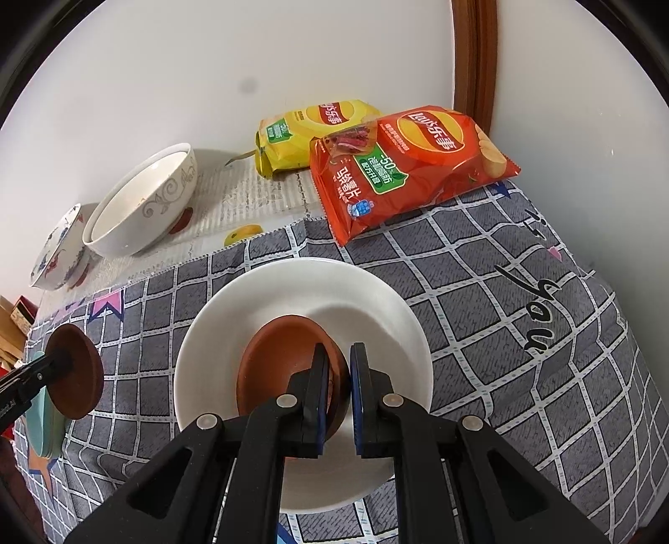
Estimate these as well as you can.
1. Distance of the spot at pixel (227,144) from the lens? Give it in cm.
Around 33.7 centimetres.
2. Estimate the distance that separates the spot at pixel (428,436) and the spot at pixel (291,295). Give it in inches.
They're about 4.0 inches apart.
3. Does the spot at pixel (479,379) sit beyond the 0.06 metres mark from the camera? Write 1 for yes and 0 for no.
1
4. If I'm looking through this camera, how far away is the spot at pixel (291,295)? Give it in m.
The spot at pixel (291,295) sits about 0.141 metres away.
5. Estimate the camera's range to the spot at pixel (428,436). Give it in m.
Roughly 0.061 metres from the viewpoint.
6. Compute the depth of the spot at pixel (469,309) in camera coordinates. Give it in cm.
The camera is 16.0 centimetres from the spot at pixel (469,309).
